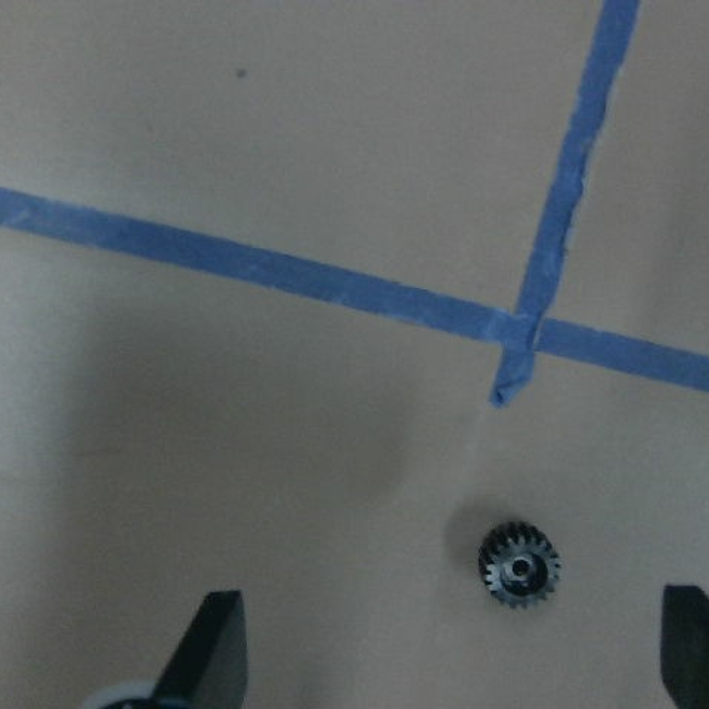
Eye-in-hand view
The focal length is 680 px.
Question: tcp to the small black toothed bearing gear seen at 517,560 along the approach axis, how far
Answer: Around 3.4 cm to go.

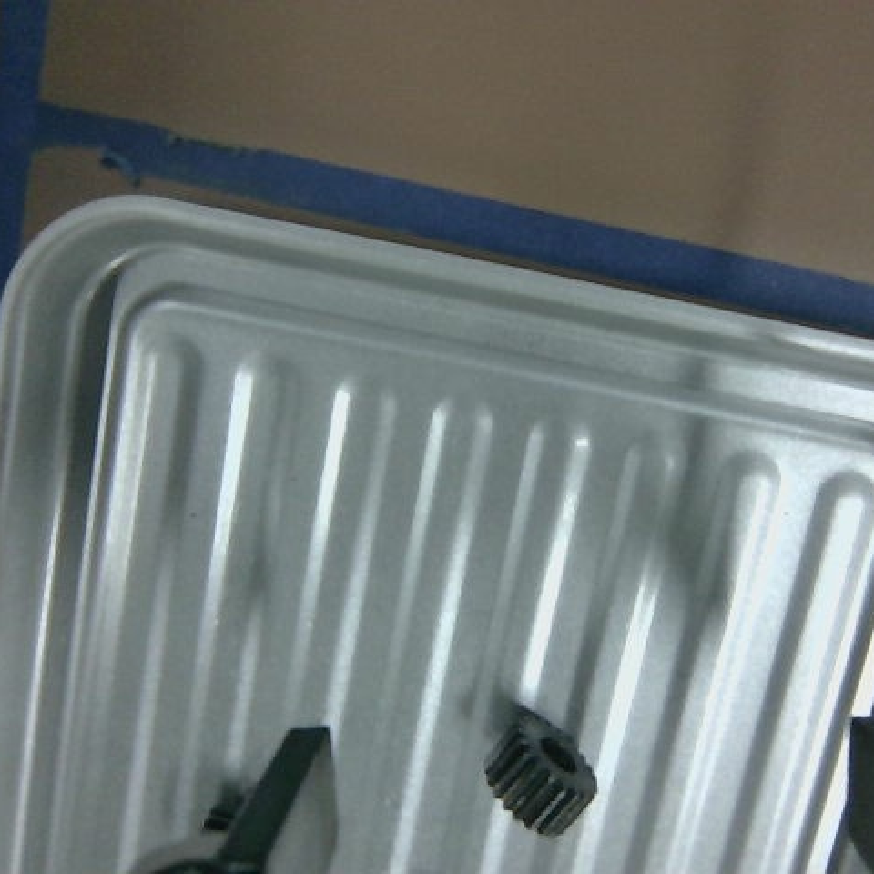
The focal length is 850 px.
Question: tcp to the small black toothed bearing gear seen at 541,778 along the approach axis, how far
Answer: Around 0.6 cm to go.

